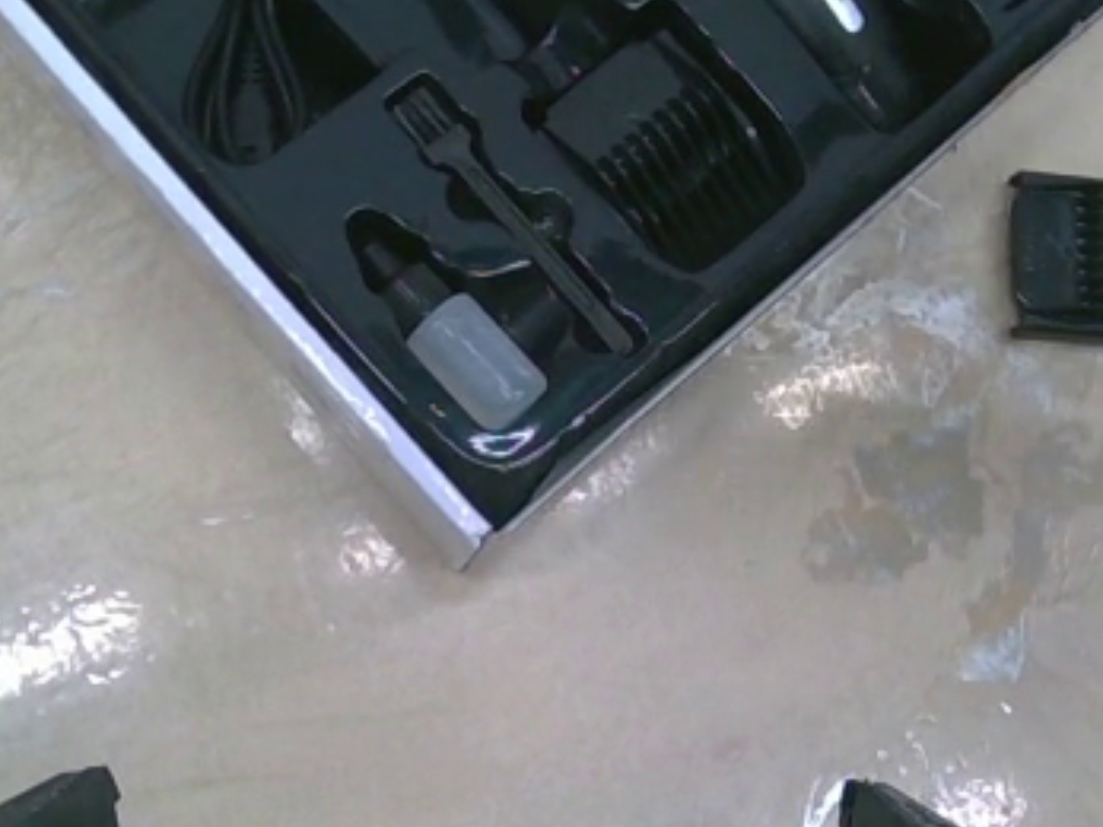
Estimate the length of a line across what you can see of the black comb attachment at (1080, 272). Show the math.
True span: about 5.0 cm
Edge pixels: (1080, 179), (1080, 341)
Apparent span = 341 - 179 = 162 px
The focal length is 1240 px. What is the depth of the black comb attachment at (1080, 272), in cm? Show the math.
Depth = focal length * true span / apparent span = 1240 * 5.0 / 162 = 38.3 cm
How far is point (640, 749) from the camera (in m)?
0.344
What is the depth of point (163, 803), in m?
0.324
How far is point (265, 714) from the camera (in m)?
0.330
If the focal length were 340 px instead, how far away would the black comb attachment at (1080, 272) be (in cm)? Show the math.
Depth = focal length * true span / apparent span = 340 * 5.0 / 162 = 10.5 cm
